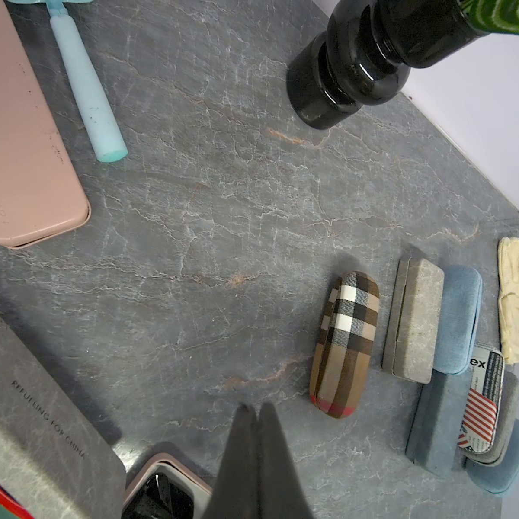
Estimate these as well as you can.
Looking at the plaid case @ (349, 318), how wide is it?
6.2 cm.
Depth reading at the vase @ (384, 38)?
26.2 cm.
